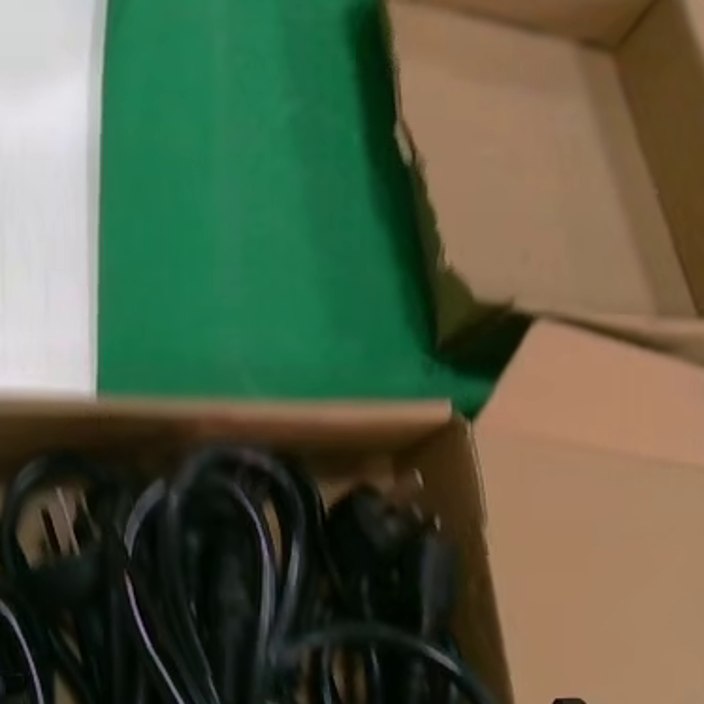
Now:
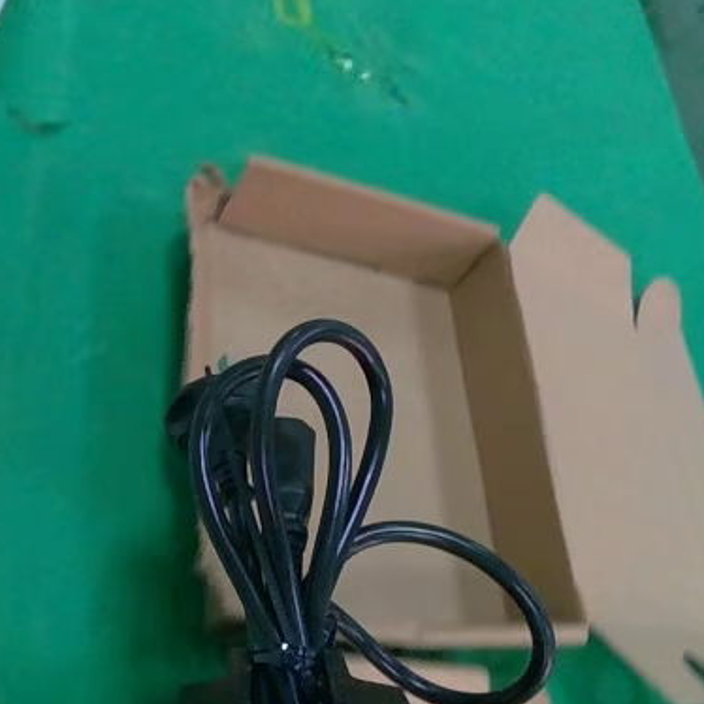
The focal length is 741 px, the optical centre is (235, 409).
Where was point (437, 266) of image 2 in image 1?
[600, 24]
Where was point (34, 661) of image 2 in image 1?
[290, 364]
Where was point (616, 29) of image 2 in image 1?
out of view
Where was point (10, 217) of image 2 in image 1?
out of view
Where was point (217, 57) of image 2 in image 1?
out of view
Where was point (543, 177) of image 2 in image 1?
out of view
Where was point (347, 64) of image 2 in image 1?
out of view
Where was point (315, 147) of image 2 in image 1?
out of view
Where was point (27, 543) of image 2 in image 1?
[265, 266]
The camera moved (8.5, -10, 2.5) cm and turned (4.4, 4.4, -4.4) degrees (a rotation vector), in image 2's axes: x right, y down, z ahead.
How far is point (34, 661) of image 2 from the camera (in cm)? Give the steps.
In image 1: (290, 364)
Lens distortion: small
Without the rotation = (290, 364) rotated by (-4.4, -4.4, 4.4) degrees = (234, 423)
Disparity in y = 423 − 661 = -238 px
Pixels from centre = 423 − 409 = 14 px
Depth = (focal length × move down − pixels from centre × move ahead) / disparity = (741 × (-10) − 14 × 2.5) / (-238) = (-7410 − 35) / (-238) = -7445 / (-238) = 31.3 cm
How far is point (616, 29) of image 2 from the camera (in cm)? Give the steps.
In image 1: out of view, so can't triangulate
Estimated depth ≈ 75.9 cm
